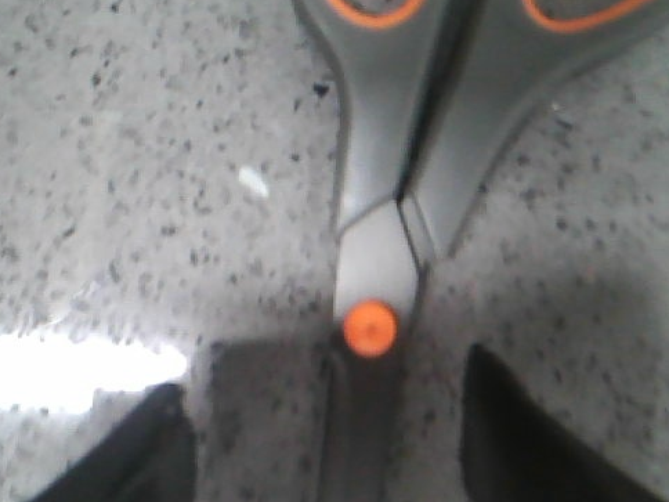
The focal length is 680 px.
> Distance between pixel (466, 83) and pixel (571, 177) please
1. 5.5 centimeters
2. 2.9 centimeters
2
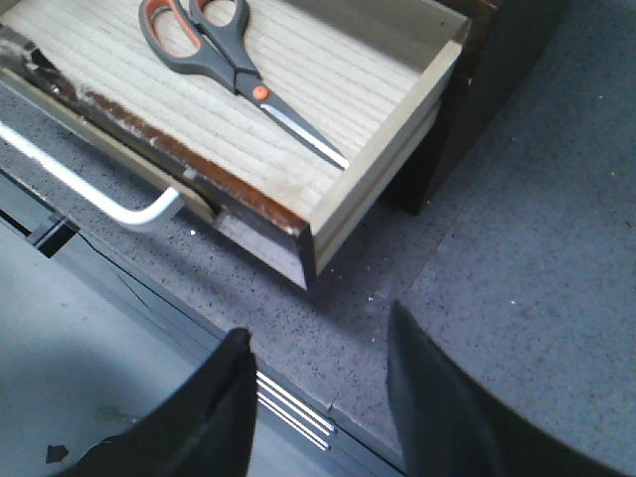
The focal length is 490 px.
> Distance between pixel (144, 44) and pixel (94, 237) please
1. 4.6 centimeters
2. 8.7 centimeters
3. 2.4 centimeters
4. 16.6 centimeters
4
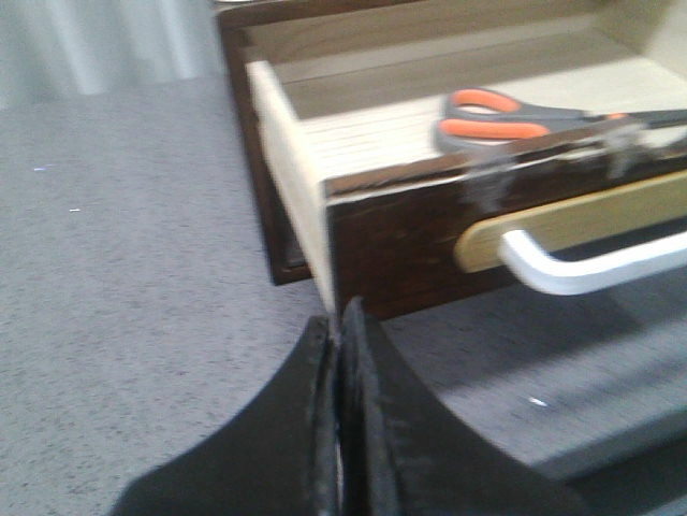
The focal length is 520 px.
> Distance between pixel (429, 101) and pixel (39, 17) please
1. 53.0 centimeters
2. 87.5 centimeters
1
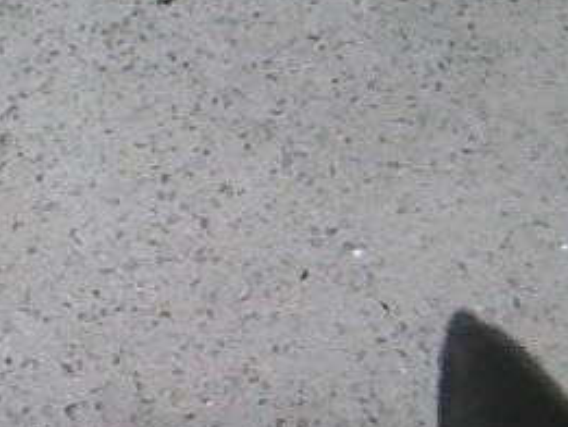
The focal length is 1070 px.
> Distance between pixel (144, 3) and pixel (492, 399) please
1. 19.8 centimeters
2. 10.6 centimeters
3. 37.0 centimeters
1
